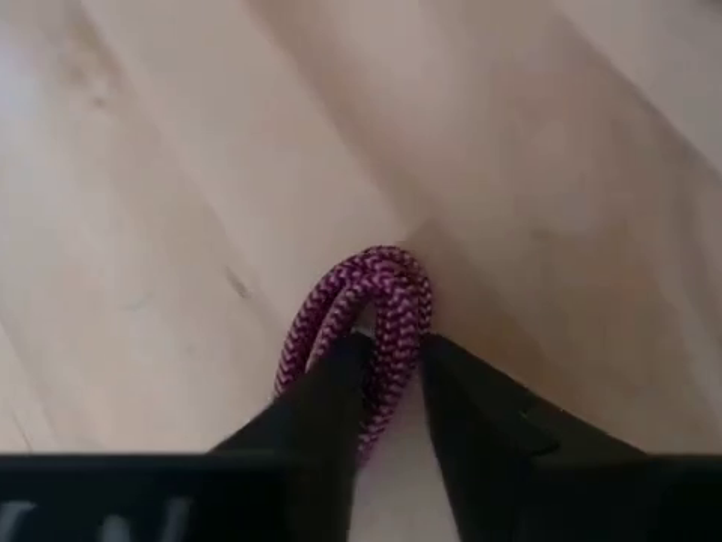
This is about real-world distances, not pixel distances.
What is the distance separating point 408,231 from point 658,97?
0.05 metres

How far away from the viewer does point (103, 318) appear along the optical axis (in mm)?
131

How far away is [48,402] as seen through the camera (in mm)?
142

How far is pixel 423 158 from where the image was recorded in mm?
96

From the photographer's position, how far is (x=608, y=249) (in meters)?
0.09

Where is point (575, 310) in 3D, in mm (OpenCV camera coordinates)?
(38, 7, 87)

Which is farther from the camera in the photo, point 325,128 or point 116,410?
point 116,410

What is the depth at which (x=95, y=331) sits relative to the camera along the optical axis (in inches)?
5.23

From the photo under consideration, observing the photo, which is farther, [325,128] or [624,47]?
[325,128]

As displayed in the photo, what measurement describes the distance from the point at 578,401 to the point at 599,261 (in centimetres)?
2.5

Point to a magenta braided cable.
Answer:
[369, 307]

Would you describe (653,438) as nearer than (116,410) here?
Yes

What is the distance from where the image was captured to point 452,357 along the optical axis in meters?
0.09

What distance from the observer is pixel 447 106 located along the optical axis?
0.309 feet

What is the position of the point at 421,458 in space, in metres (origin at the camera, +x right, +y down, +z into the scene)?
(0.012, 0.037, 0.096)

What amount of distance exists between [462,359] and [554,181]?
0.118 ft

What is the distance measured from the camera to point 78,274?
13.4 cm

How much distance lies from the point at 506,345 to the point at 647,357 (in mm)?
23
